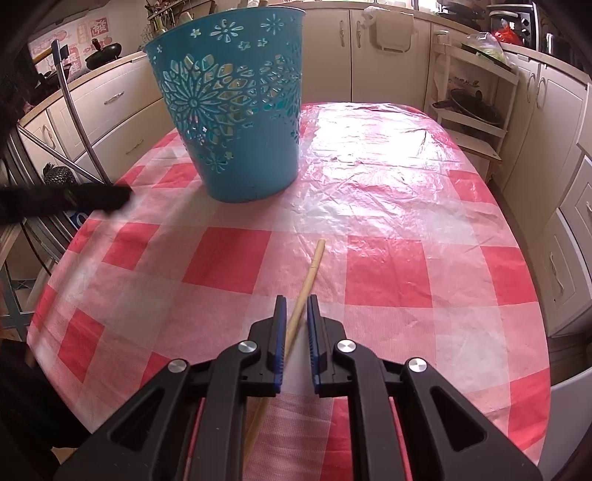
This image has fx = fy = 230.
please estimate depth for point (268, 400)
1: 3.9 inches 2: 0.8 inches 3: 1.8 inches
=> 1: 3.9 inches
Depth of the red-and-white checked tablecloth located at (388, 266) from the viewer?
1: 14.3 inches 2: 9.0 inches 3: 22.7 inches 4: 5.6 inches
=> 4: 5.6 inches
Estimate, in the real 3D scene, the distance from the red-and-white checked tablecloth located at (388, 266) to point (296, 76).
1: 10.1 inches 2: 6.1 inches 3: 3.7 inches 4: 2.3 inches
=> 2: 6.1 inches
